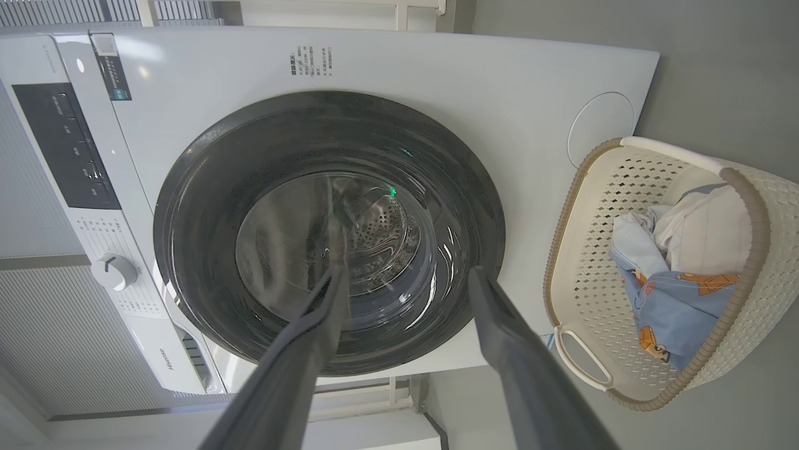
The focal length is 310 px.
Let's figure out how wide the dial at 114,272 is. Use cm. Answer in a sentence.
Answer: The physical width of the dial at 114,272 comes out to 5.3 centimetres.
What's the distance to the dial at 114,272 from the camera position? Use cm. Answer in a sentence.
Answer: Measured from the camera, the dial at 114,272 is 40.5 centimetres away.
